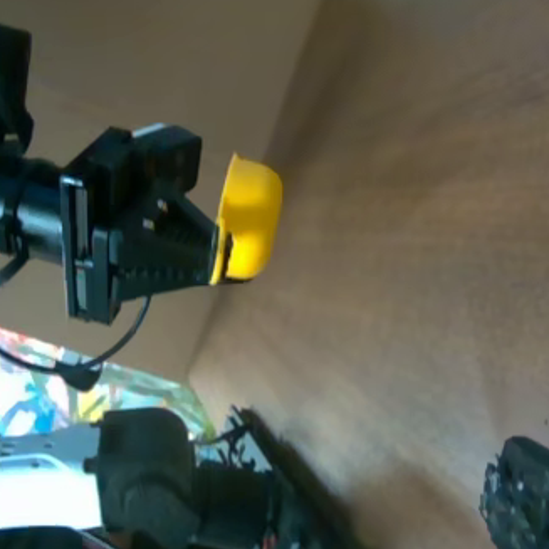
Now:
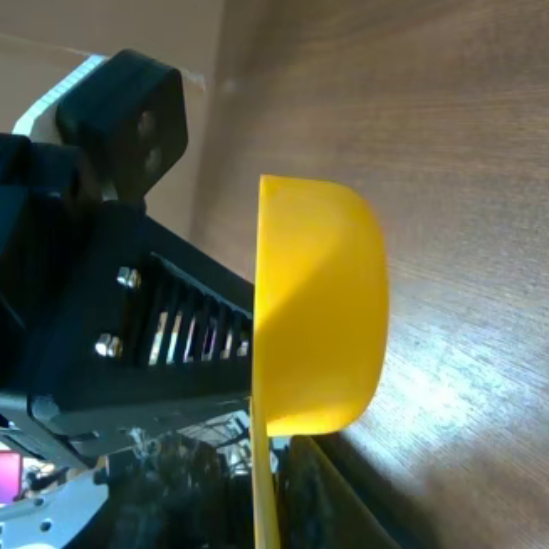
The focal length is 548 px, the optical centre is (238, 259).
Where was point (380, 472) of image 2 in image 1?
[320, 482]
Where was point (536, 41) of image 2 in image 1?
[468, 154]
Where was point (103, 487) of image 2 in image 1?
[95, 433]
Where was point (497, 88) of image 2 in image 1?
[442, 184]
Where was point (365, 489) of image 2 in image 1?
[307, 498]
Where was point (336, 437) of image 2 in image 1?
[293, 458]
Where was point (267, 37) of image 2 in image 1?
[302, 142]
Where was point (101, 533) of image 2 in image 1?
on the gripper
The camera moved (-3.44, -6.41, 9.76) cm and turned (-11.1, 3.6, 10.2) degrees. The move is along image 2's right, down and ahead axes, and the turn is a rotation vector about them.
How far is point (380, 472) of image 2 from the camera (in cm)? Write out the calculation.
Match in image 1: (320, 482)
Lens distortion: small
With the camera's turn undone = (320, 482) rotated by (11.1, -3.6, -10.2) degrees = (308, 351)
Parallax in y = 351 − 472 = -121 px
Pixels from centre = 351 − 259 = 92 px
Depth = (focal length × move down − pixels from centre × move ahead) / parallax = (548 × (-6.41) − 92 × 9.76) / (-121) = (-3512.68 − 897.92) / (-121) = -4410.6 / (-121) = 36.5 cm
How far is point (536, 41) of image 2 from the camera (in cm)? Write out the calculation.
Match in image 1: (468, 154)
Lens distortion: small
With the camera's turn undone = (468, 154) rotated by (11.1, -3.6, -10.2) degrees = (409, 4)
Parallax in x = 409 − 536 = -127 px
Pixels from centre = 409 − 238 = 171 px
Depth = (focal length × move right − pixels from centre × move ahead) / parallax = (548 × (-3.44) − 171 × 9.76) / (-127) = (-1885.12 − 1668.96) / (-127) = -3554.08 / (-127) = 28.0 cm
